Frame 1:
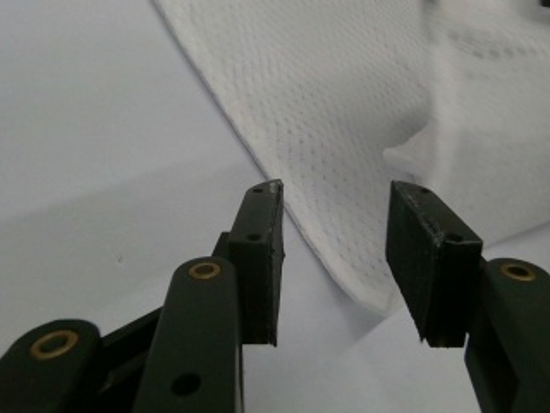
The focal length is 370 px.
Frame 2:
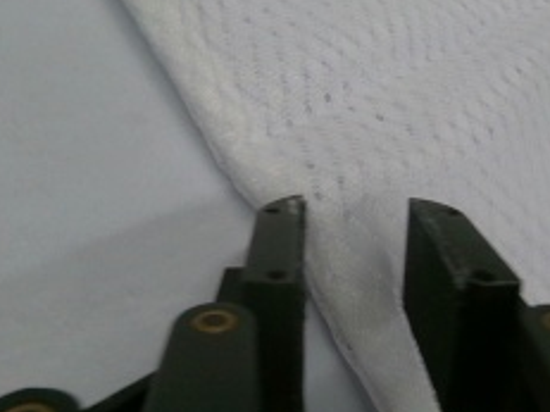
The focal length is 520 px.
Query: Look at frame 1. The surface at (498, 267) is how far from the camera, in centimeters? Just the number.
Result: 7
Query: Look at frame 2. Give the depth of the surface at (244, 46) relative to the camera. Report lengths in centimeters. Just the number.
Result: 13
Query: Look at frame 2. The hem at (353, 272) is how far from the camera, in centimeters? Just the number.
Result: 10
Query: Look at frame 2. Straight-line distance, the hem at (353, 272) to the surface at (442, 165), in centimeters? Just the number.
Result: 4
